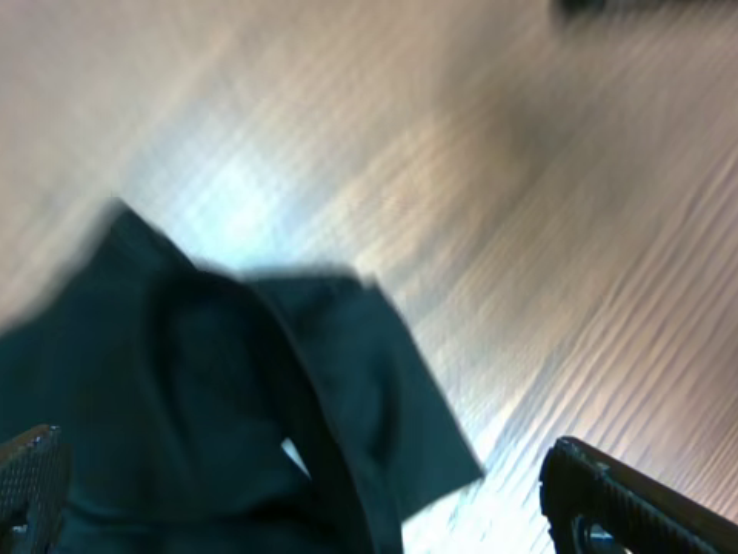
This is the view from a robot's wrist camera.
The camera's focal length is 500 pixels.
- How far are you from the black garment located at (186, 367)? Measure from the fingertips. No need to be exact.
- 20 centimetres
